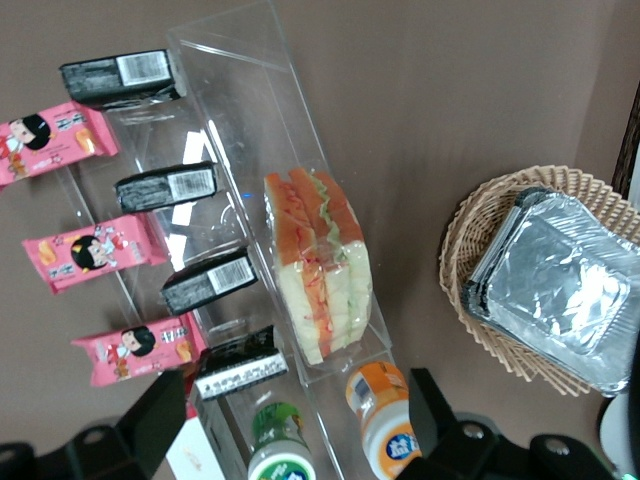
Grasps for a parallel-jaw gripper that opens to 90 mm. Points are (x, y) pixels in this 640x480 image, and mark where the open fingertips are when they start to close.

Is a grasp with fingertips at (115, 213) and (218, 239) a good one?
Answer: No

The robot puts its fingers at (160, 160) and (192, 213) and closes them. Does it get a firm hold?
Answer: Yes

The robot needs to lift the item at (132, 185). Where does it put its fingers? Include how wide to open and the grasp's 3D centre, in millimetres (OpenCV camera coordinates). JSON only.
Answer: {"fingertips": [[170, 156], [185, 217]], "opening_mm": 50, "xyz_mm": [-120, -44, 314]}

